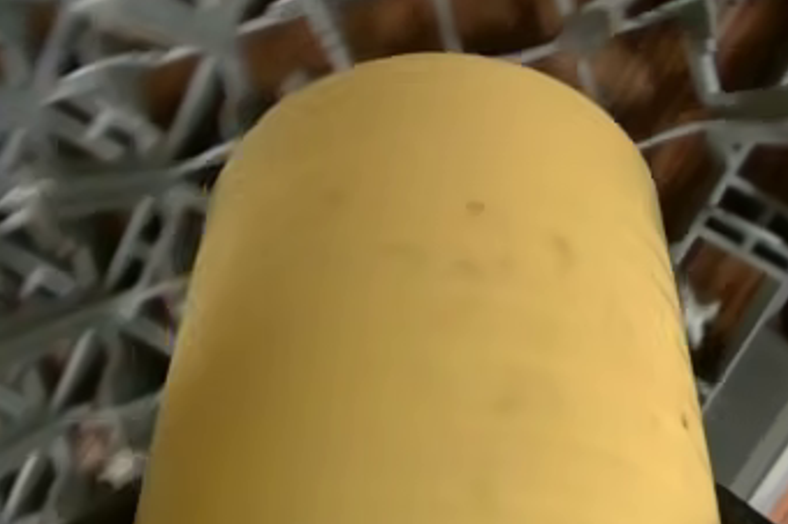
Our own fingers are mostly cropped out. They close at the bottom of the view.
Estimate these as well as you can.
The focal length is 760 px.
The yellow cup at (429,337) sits thirty-six millimetres from the gripper's fingertips.
